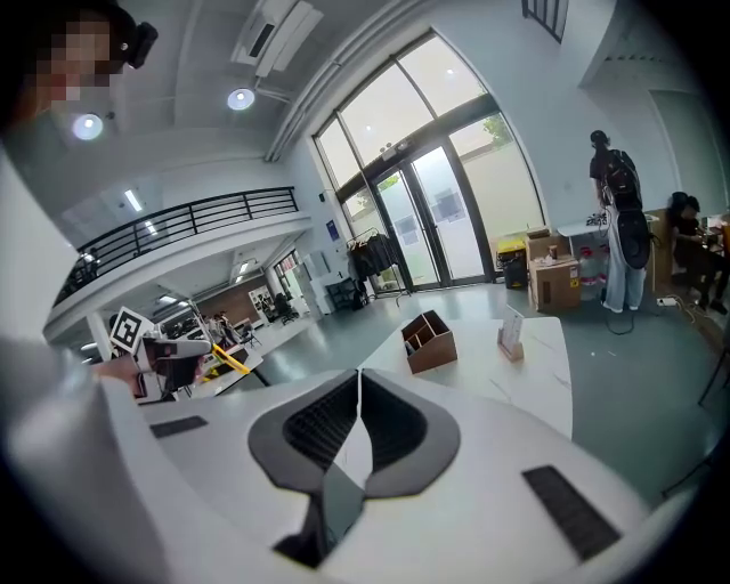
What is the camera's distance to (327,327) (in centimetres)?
377.9

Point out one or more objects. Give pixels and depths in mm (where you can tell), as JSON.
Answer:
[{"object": "box", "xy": [428, 340]}, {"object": "strip", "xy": [233, 362], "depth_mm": 266}]

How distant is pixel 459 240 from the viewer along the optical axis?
2631mm

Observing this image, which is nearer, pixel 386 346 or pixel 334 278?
pixel 386 346

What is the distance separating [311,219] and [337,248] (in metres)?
1.18

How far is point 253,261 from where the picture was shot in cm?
506.0

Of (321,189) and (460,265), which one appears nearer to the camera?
(460,265)

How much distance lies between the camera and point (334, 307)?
15.397 ft

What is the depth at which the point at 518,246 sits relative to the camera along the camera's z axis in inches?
71.55

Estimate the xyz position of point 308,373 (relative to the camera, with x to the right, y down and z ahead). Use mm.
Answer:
(-795, 1237, 2292)

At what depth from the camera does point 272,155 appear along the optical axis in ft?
13.17

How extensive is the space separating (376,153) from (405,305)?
304.5 centimetres

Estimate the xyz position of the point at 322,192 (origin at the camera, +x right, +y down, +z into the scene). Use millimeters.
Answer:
(-993, -2329, 3796)

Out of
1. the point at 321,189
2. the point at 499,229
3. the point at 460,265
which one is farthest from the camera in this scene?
the point at 321,189

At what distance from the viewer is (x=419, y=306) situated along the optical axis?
9.499ft

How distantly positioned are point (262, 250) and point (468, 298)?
6137mm

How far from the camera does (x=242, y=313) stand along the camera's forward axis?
7.19m

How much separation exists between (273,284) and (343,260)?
18.238 feet
